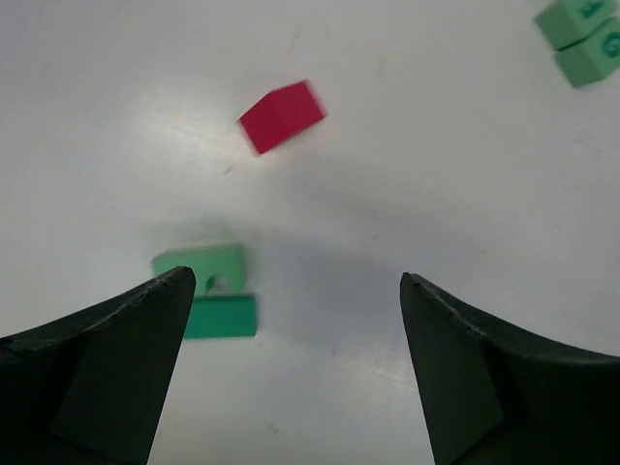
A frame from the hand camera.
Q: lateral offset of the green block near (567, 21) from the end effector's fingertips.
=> right: 174mm
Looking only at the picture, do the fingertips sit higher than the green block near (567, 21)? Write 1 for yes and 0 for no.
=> 0
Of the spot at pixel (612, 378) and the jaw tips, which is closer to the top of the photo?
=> the jaw tips
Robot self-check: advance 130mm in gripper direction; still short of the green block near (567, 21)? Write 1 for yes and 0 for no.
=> 1
